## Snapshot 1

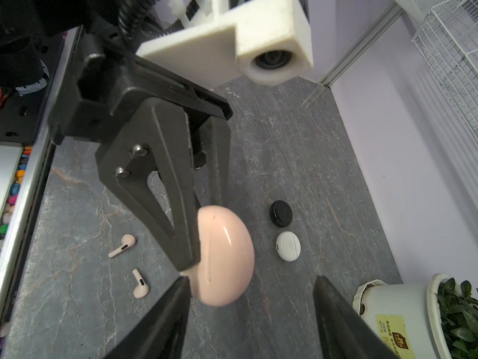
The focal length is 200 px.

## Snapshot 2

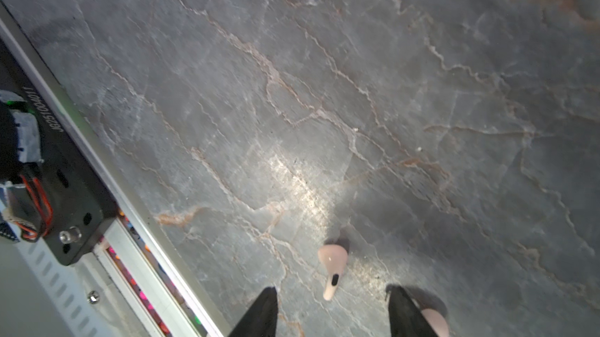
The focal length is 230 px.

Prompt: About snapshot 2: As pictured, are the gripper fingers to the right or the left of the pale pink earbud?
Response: left

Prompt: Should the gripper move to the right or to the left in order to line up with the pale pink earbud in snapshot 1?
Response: left

